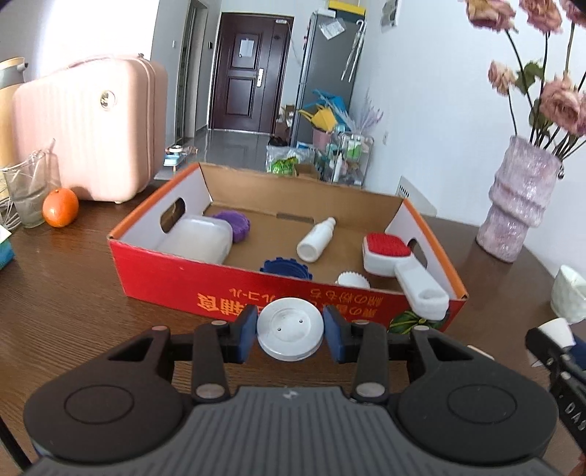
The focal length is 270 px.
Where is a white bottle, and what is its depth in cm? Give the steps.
Location: (316, 240)
Opposite edges: (309, 231), (326, 246)
Span in pixels = sqrt((326 - 309)**2 + (246 - 231)**2) = 23 px
True span ~ 2.9 cm
Depth = focal length * true span / span in pixels = 270 * 2.9 / 23 = 34.0 cm
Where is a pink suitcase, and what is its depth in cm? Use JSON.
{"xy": [92, 132], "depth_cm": 30.3}
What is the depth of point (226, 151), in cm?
333.8
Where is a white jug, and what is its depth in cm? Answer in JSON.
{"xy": [198, 237], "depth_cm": 28.3}
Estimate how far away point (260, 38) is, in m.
3.467
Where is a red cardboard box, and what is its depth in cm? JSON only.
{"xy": [226, 289], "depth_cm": 21.6}
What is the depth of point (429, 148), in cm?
112.4
